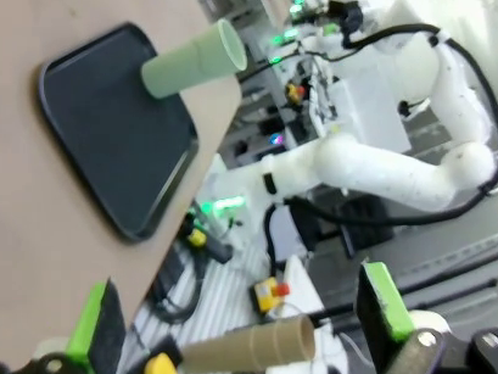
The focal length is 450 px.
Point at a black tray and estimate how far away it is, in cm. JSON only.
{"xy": [129, 144], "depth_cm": 63.1}
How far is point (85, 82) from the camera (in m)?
0.587
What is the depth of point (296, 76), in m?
2.681
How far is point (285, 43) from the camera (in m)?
2.659
